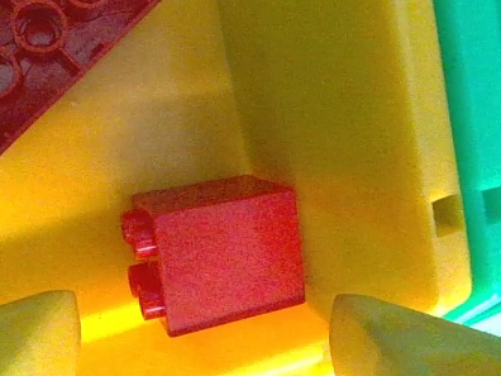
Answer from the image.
Checking alignment: is the small red brick @ (223, 253) over 25 mm off the gripper's pointing line? Answer in JSON.
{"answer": false}
Straight-line from the fingertips, is the yellow bin @ (323, 24) at most 100 mm away? Answer in JSON.
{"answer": true}
Assess: does a 70 mm forward motion of the gripper take the fingertips past the small red brick @ (223, 253)? Answer in JSON.
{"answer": true}
